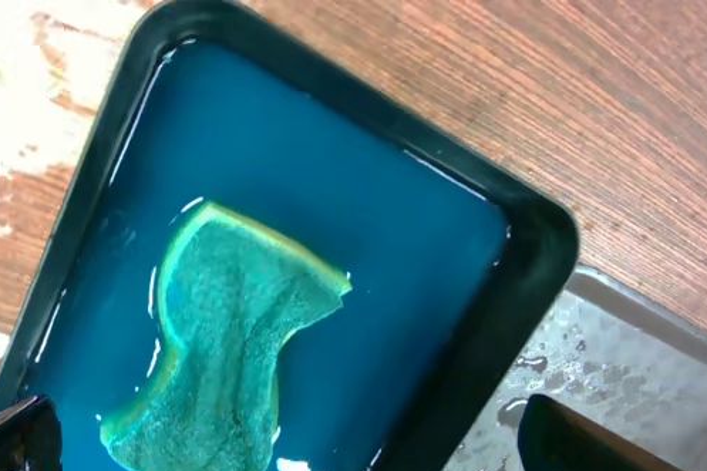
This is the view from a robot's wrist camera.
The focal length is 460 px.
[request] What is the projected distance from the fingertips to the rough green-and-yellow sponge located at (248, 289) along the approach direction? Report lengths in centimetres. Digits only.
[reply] 7.6
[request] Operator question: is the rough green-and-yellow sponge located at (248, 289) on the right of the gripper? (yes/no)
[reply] no
